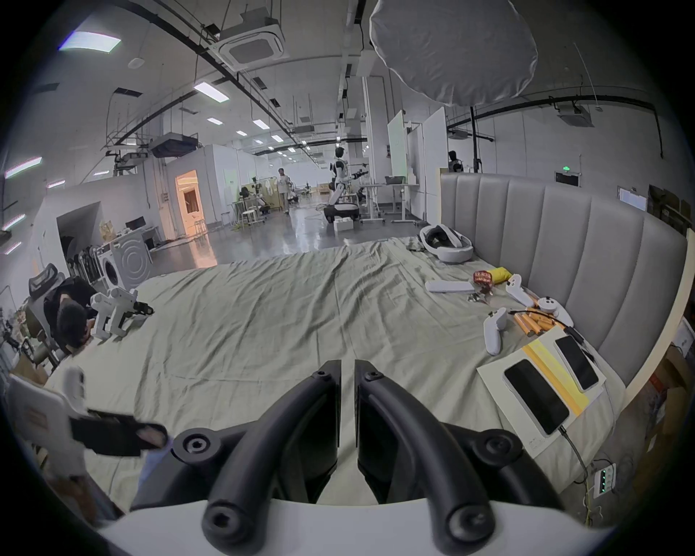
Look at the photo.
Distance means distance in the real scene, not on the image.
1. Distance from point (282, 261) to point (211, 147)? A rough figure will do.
Somewhere around 714cm.
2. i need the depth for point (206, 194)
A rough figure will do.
Roughly 553cm.
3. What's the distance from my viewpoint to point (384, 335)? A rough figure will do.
The depth is 44cm.
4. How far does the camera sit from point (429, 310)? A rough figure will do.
Looks like 50cm.
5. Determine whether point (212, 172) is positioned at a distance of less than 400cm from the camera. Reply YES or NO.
NO
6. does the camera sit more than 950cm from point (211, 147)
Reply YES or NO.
NO
